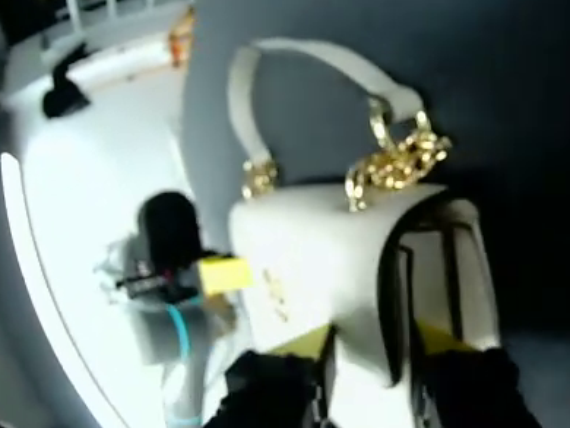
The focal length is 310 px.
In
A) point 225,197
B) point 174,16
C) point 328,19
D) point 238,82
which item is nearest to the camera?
point 328,19

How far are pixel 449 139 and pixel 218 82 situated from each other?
0.930ft

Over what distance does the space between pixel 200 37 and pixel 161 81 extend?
2.874m

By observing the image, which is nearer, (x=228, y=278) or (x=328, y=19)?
(x=328, y=19)

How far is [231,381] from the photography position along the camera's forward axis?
80mm

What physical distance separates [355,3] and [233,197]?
1.114ft

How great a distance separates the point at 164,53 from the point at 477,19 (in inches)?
135.80

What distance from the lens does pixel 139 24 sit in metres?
2.673

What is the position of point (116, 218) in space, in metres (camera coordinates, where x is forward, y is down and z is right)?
(2.410, 0.043, -1.478)

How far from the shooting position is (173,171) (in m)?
2.665

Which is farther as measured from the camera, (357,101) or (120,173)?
(120,173)

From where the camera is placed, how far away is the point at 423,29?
3.24 inches

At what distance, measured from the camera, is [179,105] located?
2.780m

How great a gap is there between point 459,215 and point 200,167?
57.3cm

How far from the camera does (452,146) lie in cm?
9.0

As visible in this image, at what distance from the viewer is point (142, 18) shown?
2.688 meters

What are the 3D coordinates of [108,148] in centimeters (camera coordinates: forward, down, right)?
(246.1, -55.5, -163.6)

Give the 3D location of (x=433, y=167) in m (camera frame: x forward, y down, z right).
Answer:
(0.101, -0.017, 0.052)

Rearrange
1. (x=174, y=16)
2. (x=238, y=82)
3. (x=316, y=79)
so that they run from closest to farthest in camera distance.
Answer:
(x=316, y=79)
(x=238, y=82)
(x=174, y=16)

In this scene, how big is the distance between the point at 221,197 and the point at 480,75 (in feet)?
1.522

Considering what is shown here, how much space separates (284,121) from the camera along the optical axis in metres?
0.199

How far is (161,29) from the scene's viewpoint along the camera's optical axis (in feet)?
9.107

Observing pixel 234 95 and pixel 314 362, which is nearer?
pixel 314 362
